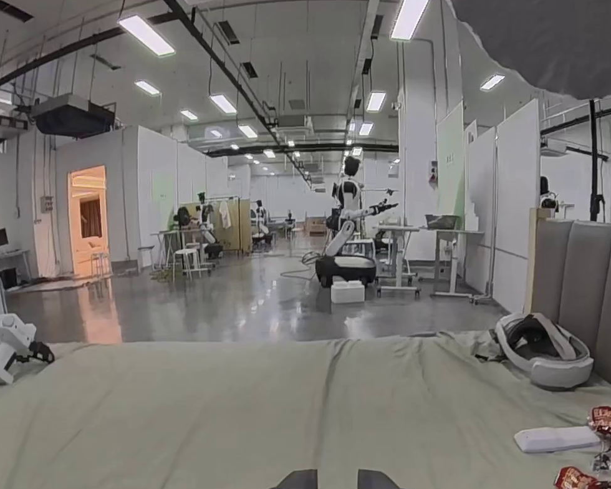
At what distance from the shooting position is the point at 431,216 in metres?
3.749

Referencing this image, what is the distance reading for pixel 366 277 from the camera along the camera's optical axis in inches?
157.07

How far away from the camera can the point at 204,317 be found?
333.2 cm

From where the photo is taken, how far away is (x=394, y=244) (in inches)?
172.50

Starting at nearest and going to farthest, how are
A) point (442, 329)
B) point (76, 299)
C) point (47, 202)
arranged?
point (442, 329) < point (76, 299) < point (47, 202)

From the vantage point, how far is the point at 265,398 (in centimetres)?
63.1

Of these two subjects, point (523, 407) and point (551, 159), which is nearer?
point (523, 407)

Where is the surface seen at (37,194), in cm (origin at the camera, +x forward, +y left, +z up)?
(599.3, 542.2, 133.4)

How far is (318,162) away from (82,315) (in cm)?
516.6

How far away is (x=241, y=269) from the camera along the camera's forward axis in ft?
18.555

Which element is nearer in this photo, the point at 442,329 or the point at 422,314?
the point at 442,329

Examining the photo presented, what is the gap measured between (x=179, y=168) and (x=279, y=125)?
2.283 meters

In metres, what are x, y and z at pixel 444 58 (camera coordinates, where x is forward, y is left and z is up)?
(5.559, -2.307, 3.429)

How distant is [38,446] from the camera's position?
43.5 cm

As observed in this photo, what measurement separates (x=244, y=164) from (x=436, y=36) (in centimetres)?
447.5

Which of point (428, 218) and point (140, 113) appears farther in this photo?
point (140, 113)

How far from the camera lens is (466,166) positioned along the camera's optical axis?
3.628 metres

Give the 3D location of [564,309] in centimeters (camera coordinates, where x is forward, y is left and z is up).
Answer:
(74.1, -66.4, -13.3)

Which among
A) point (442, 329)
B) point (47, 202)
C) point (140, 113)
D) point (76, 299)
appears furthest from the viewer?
point (140, 113)

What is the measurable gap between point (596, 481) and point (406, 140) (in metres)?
6.004

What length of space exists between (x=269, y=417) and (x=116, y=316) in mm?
3634

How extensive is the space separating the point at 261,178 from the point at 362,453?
7110 mm

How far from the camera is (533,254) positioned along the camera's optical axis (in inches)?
36.01
